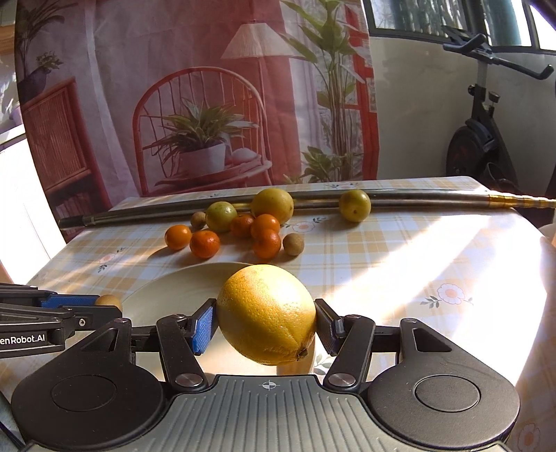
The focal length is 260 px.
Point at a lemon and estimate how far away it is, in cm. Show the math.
Pixel: (354, 201)
Edges: (355, 189), (355, 222)
Size in the image = 222 - 189 = 33 px
True size ≈ 4.5 cm
Distance = focal length * true size / size in the image = 260 * 4.5 / 33 = 35.5 cm
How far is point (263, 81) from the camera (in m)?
0.693
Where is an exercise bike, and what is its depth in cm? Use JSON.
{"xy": [477, 151], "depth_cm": 79.1}
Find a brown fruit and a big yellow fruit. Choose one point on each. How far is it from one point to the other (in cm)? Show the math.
Brown fruit: at (294, 243), depth ≈ 30.1 cm
Big yellow fruit: at (265, 309), depth ≈ 11.2 cm
Difference in the image plane ≈ 4.3 cm
Depth difference = 30.1 - 11.2 = 18.9 cm
Total distance = sqrt(difference in the image plane^2 + depth difference^2) = sqrt(4.3^2 + 18.9^2) = 19.4 cm
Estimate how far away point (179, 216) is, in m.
0.461
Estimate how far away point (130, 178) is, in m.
0.682
